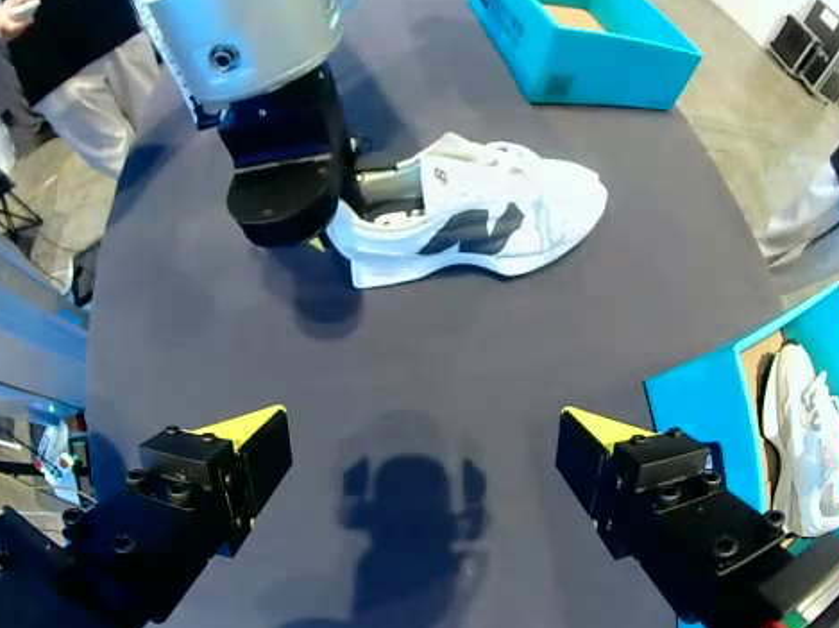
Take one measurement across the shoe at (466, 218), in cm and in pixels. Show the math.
Actual size: about 12.3 cm
Opposite edges: (460, 137), (471, 267)
Apparent size = sqrt((471 - 460)^2 + (267 - 137)^2) = 130 px
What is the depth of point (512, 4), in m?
0.458
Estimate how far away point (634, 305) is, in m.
0.384
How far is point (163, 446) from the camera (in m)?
0.065
